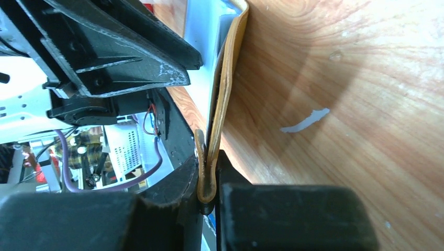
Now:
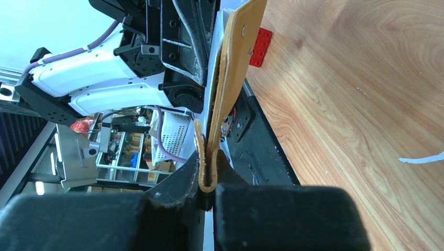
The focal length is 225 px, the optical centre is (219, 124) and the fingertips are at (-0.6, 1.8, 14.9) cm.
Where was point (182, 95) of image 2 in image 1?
[81, 119]
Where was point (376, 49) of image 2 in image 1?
out of view
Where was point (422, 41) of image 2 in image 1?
out of view
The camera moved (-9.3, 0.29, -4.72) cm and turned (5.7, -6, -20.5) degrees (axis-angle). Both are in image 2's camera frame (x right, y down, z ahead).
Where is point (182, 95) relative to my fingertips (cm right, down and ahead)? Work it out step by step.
In image 1: (81, 119)
Lens distortion: small
Corrected for the turn = (81, 119) rotated by (-5.7, 6, 20.5) degrees = (118, 99)
Shift in x = 118 - 182 = -64 px
Pixels from centre = 118 - 219 = -101 px
Depth = (focal length × move right - pixels from centre × move ahead) / shift = (225 × (-9.3) - (-101) × (-4.72)) / (-64) = (-2092.5 - 476.72) / (-64) = -2569.22 / (-64) = 40.1 cm
Right of the camera = (x - centre x) × depth / focal length = (182 - 219) × 40.1 / 225 = -6.6 cm
Down from the camera = (y - centre y) × depth / focal length = (95 - 124) × 40.1 / 225 = -5.2 cm
From the fingertips = (right, down, depth) - fingertips = (-6.6, -5.2, 40.1) - (-0.6, 1.8, 14.9) = (-6.0, -7.0, 25.2) cm
Between the fingers? no
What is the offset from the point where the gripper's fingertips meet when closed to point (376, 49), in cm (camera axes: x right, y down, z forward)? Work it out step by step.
In image 1: out of view, so can't triangulate
Depth by eye ≈ 19.9 cm
Right of the camera = (x - centre x) × depth / focal length = (376 - 219) × 19.9 / 225 = 13.9 cm
Down from the camera = (y - centre y) × depth / focal length = (49 - 124) × 19.9 / 225 = -6.6 cm
From the fingertips = (right, down, depth) - fingertips = (13.9, -6.6, 19.9) - (-0.6, 1.8, 14.9) = (14.5, -8.4, 5.0) cm
Between the fingers? no
